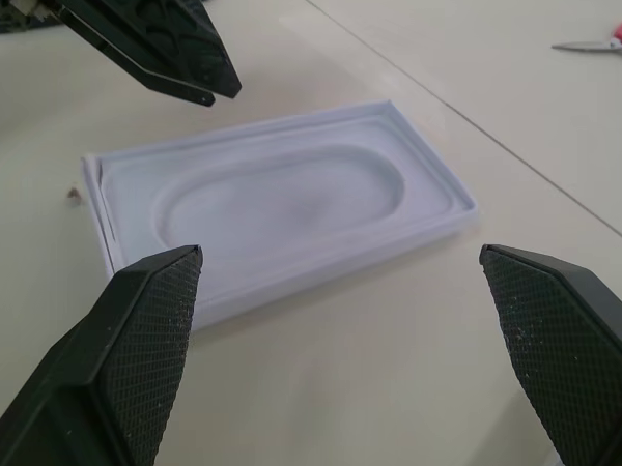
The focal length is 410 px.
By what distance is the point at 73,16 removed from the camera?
0.386 feet

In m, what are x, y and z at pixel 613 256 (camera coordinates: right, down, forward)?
(0.168, 0.013, 0.227)

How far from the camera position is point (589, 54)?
1.243 feet

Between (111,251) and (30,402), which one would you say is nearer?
(30,402)

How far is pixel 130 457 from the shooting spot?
0.062 m

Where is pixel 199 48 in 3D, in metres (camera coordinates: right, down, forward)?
(-0.034, -0.057, 0.123)

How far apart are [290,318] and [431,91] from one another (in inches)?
8.39

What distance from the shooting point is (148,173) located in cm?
19.9

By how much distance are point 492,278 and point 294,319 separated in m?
0.095

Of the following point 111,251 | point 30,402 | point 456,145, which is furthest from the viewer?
point 456,145

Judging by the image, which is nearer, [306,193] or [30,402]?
[30,402]

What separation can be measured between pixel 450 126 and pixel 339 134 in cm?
8.4

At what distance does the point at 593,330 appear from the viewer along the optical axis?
2.47 inches

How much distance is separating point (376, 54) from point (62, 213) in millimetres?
255

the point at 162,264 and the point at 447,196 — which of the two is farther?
the point at 447,196

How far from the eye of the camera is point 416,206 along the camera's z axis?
0.713ft

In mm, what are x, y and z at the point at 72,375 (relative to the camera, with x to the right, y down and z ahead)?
(-32, 19, 54)

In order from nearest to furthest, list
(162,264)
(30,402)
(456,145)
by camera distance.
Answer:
1. (30,402)
2. (162,264)
3. (456,145)

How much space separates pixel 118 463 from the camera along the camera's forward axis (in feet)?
0.198

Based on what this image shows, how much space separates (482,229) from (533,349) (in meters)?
0.153

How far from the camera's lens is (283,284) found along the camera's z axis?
17.8 centimetres

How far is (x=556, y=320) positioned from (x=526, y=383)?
17mm

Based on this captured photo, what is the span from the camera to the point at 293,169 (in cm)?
22.3
